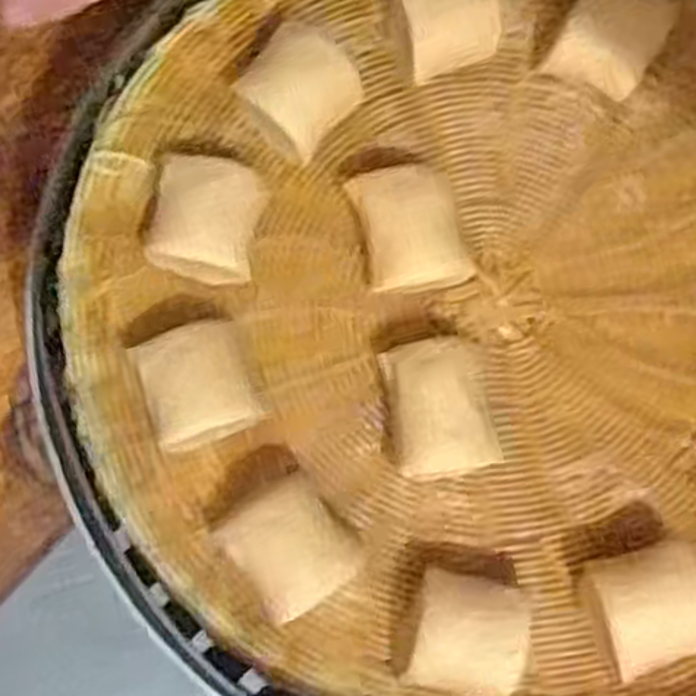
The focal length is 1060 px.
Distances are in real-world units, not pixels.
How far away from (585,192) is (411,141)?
0.096 metres

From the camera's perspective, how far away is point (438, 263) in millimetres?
538

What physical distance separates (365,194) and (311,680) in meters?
0.242

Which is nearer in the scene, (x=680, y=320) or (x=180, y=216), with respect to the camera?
(x=180, y=216)

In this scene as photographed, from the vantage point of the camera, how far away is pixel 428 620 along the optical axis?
508mm

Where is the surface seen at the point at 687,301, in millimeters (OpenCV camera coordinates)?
(176, -24, 591)

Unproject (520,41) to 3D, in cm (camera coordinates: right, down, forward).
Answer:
(9.1, -16.4, 59.7)

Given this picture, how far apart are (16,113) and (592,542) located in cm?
39.8

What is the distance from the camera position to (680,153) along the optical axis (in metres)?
0.603

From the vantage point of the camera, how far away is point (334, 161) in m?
0.563

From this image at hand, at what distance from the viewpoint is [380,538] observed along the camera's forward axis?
0.534 m

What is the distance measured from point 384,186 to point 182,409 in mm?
152

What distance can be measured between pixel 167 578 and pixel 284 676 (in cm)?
7.4

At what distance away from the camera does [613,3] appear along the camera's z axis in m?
0.589

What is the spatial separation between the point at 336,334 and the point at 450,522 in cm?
11.1

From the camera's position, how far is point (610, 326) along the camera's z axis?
582 mm

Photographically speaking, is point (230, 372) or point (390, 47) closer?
point (230, 372)

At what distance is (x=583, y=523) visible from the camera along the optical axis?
0.552 m

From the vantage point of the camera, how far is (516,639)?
1.643 ft

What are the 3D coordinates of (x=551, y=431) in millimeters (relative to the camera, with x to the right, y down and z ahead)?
(103, 43, 564)

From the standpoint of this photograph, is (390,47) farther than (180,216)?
Yes
